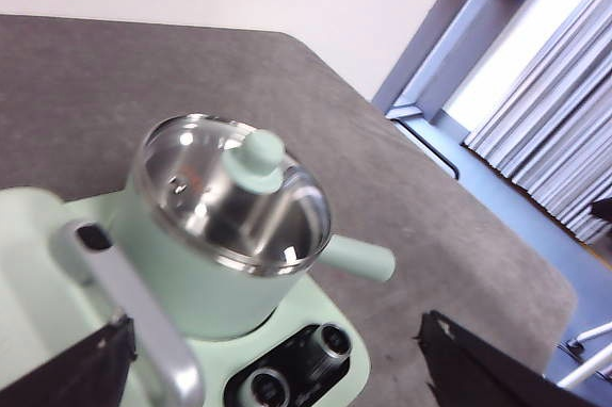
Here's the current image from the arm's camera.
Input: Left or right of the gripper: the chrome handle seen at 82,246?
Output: Left.
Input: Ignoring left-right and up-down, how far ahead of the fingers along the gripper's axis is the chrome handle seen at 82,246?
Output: Approximately 15.5 centimeters.
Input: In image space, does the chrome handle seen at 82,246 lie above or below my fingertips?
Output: Above.
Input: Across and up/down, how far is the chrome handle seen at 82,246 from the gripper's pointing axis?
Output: Left 11.6 centimeters / down 4.8 centimeters.
